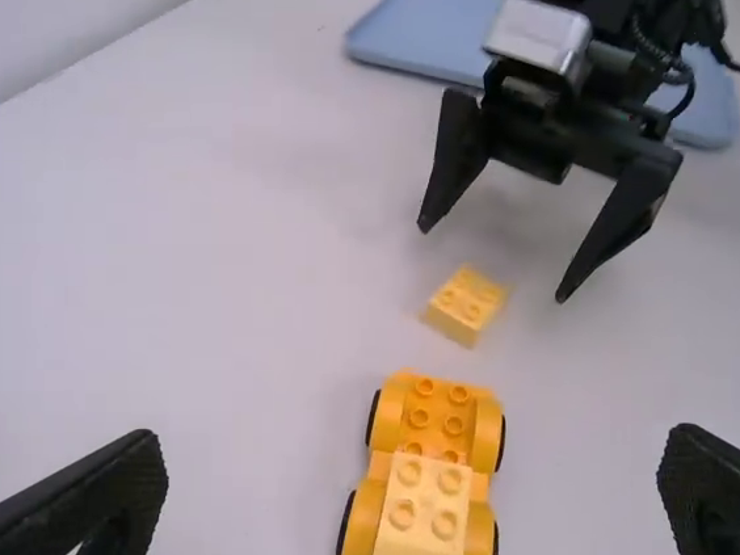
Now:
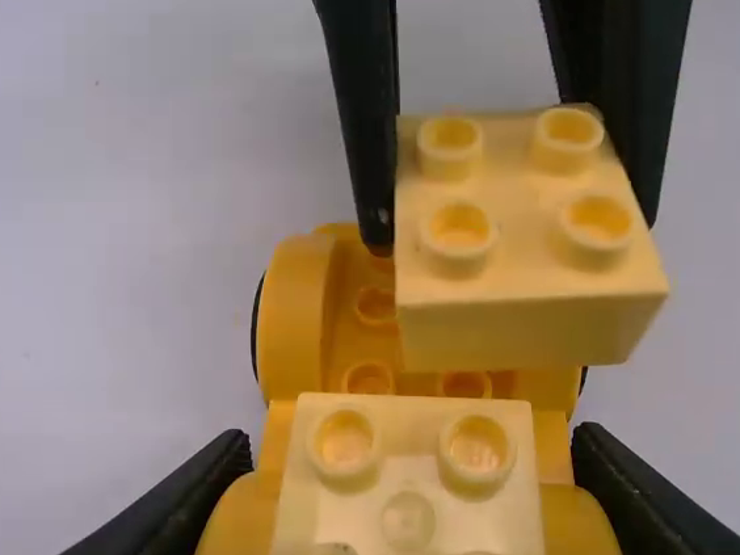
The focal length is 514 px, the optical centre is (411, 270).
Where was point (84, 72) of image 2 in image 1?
[340, 229]
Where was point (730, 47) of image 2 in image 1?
[712, 324]
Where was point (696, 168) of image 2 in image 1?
[654, 398]
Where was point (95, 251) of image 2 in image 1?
[338, 345]
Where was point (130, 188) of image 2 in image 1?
[357, 313]
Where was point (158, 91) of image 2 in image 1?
[377, 254]
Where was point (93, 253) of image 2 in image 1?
[337, 346]
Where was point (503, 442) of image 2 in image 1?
moved
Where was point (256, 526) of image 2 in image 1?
on the gripper
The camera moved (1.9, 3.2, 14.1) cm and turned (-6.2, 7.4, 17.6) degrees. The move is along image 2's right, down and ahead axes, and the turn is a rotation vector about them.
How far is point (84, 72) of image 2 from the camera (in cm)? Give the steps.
In image 1: (340, 229)
Lens distortion: small
With the camera's turn undone = (340, 229) rotated by (6.2, -7.4, -17.6) degrees = (252, 206)
Disparity in x = 252 − 84 = 168 px
Pixels from centre = 252 − 411 = -159 px
Depth = (focal length × move right − pixels from centre × move ahead) / disparity = (514 × 1.9 − (-159) × 14.1) / 168 = (976.6 − (-2241.9)) / 168 = 3218.5 / 168 = 19.2 cm
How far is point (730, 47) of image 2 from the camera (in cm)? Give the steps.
In image 1: (712, 324)
Lens distortion: small
With the camera's turn undone = (712, 324) rotated by (6.2, -7.4, -17.6) degrees = (624, 189)
Disparity in y = 189 − 47 = 142 px
Pixels from centre = 189 − 270 = -81 px
Depth = (focal length × move down − pixels from centre × move ahead) / disparity = (514 × 3.2 − (-81) × 14.1) / 142 = (1644.8 − (-1142.1)) / 142 = 2786.9 / 142 = 19.6 cm
